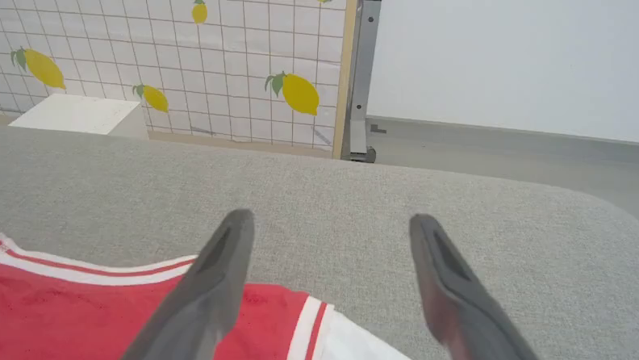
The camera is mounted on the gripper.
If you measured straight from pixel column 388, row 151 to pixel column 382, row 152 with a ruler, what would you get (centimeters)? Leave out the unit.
1.8

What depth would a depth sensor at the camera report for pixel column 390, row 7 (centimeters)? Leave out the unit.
92.1

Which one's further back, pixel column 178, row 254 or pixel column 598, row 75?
pixel column 598, row 75

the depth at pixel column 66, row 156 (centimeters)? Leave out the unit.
37.2

